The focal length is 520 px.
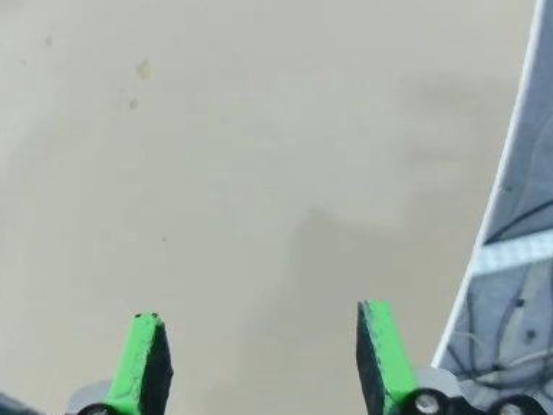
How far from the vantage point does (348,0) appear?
0.283 meters

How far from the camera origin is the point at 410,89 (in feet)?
0.938

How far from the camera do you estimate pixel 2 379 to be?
1.274 ft

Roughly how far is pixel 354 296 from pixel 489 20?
0.183 meters

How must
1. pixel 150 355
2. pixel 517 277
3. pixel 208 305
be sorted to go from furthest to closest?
1. pixel 517 277
2. pixel 208 305
3. pixel 150 355

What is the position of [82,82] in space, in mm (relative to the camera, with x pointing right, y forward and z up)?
(-129, 324, 84)

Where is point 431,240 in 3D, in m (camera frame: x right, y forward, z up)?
(0.092, 0.299, -0.019)

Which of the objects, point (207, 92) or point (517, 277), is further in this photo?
point (517, 277)

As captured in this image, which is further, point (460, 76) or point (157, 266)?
point (157, 266)

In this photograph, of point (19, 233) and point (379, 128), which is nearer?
point (379, 128)

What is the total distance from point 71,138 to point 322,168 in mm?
170

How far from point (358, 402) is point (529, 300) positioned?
998 millimetres

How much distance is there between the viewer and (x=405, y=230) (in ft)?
0.986

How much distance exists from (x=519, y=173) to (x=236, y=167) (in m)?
0.987

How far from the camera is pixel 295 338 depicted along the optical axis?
1.070 feet

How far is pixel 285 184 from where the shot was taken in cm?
31.0

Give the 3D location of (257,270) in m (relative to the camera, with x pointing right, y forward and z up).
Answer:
(-0.012, 0.323, -0.039)

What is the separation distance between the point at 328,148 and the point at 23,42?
227mm

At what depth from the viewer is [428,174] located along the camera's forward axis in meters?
0.292

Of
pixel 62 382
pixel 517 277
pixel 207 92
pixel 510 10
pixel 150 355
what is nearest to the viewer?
pixel 150 355

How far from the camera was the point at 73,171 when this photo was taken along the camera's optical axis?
337 millimetres

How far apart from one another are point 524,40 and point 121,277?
0.298m

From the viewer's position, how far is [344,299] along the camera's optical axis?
12.42 inches
